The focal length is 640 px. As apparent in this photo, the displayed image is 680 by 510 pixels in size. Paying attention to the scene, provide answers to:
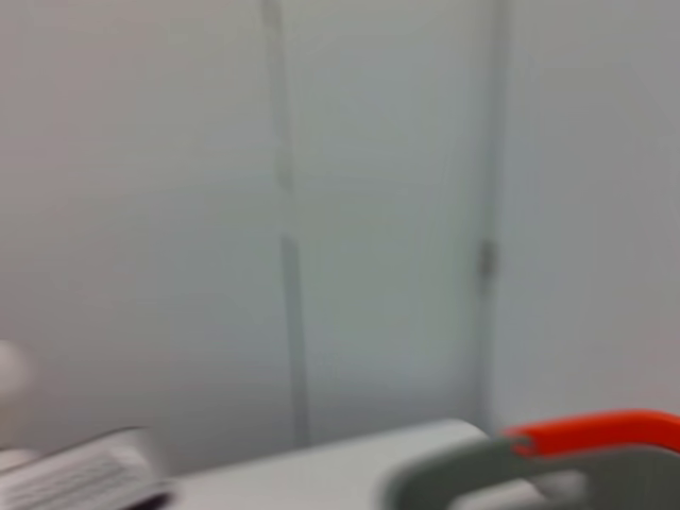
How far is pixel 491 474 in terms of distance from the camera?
17.23 inches

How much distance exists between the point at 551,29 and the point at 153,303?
52.0 centimetres

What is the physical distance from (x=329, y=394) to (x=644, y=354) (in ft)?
1.303

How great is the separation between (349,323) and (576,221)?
301 mm

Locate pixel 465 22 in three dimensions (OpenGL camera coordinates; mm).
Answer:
(128, 253, -695)

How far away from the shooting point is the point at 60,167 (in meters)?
0.671

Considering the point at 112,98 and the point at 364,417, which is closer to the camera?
the point at 112,98

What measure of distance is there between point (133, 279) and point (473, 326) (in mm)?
422

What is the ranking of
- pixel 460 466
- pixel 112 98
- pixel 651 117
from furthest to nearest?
pixel 112 98
pixel 651 117
pixel 460 466

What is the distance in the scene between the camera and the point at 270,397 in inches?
32.18

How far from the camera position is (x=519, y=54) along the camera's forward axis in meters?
0.693

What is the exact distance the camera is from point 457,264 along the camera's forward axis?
0.799 m

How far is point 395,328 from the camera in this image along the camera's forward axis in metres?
0.816

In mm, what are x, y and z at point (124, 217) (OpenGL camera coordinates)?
(-241, 45, -702)

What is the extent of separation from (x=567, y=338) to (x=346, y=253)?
264mm

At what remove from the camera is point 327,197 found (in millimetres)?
738

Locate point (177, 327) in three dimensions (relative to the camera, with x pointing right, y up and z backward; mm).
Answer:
(-199, -82, -761)

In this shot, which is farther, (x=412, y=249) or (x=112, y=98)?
(x=412, y=249)

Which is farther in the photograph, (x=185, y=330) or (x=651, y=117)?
(x=185, y=330)

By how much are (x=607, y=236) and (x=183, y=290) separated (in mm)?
457

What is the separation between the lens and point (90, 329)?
743 mm

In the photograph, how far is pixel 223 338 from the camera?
2.547 feet

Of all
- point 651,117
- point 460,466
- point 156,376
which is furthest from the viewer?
point 156,376
